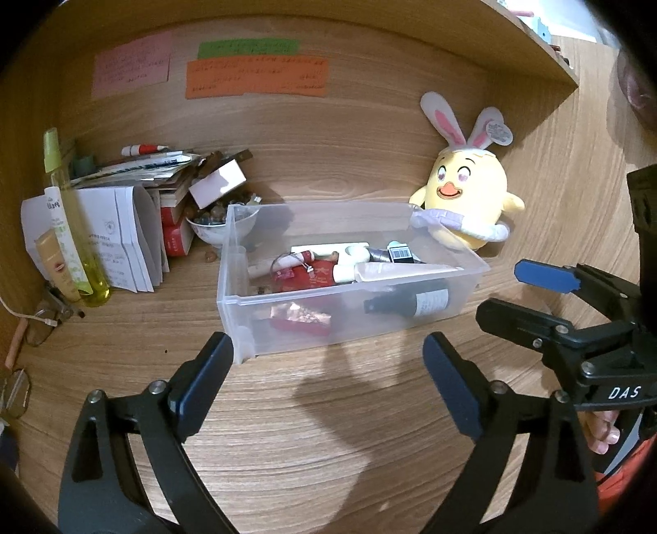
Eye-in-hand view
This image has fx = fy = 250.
- Distance from camera: which is greater, the surface at (352, 348) or the wooden desk at (328, 431)?
Options: the wooden desk at (328, 431) | the surface at (352, 348)
- the surface at (352, 348)
- Distance from camera: which is greater, the surface at (165, 158) or the surface at (308, 108)?
Options: the surface at (308, 108) | the surface at (165, 158)
- the surface at (308, 108)
- Distance from camera: which is greater, the surface at (433, 262) or the surface at (507, 323)?
Options: the surface at (507, 323) | the surface at (433, 262)
- the surface at (433, 262)
- Distance from camera: which is greater, the surface at (452, 386) or the surface at (344, 268)?
Options: the surface at (344, 268) | the surface at (452, 386)
- the surface at (344, 268)
- How long would a straight line from the surface at (352, 348) to the wooden desk at (328, 431) be?
Options: 3.3 inches | 2.0 inches
- 3.3 inches
